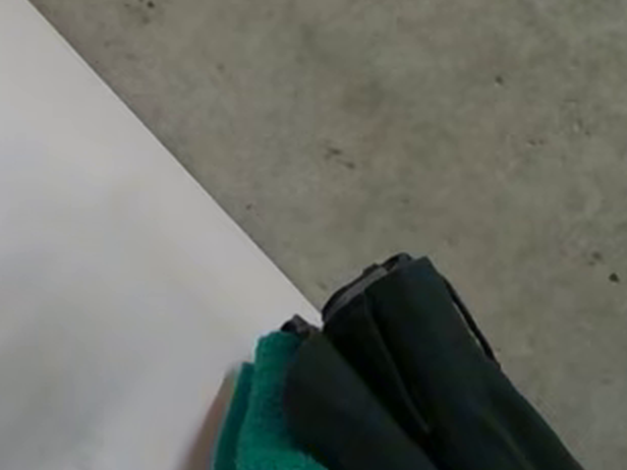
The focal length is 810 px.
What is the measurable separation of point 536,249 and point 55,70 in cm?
42.2

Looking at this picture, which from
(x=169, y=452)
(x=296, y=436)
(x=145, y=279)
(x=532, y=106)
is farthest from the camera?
(x=532, y=106)

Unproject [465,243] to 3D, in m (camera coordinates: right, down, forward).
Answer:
(0.127, 0.005, 0.703)

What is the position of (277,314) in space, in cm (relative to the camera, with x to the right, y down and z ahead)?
(-2.9, 6.2, 64.5)

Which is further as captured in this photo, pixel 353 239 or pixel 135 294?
pixel 353 239

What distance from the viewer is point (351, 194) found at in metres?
0.700

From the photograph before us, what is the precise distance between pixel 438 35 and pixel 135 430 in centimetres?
41.5

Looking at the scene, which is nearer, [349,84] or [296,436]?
[296,436]

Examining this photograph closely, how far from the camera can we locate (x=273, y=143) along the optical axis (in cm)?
69.3

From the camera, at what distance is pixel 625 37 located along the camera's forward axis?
0.643 meters

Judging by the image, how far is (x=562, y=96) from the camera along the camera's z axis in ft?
2.166

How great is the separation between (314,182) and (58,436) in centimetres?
39.9

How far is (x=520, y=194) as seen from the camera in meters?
0.686

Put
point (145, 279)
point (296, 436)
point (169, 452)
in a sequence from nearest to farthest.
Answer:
1. point (296, 436)
2. point (169, 452)
3. point (145, 279)

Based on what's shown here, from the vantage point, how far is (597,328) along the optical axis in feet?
2.340

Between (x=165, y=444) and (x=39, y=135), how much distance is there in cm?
22.8

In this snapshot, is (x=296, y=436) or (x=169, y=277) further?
(x=169, y=277)

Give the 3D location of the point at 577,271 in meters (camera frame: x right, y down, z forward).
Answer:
(0.218, 0.029, 0.701)

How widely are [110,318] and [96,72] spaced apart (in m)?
0.326

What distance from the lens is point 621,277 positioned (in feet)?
2.290

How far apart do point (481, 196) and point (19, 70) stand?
386 millimetres

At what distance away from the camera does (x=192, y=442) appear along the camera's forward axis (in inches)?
16.50

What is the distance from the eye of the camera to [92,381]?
1.259ft
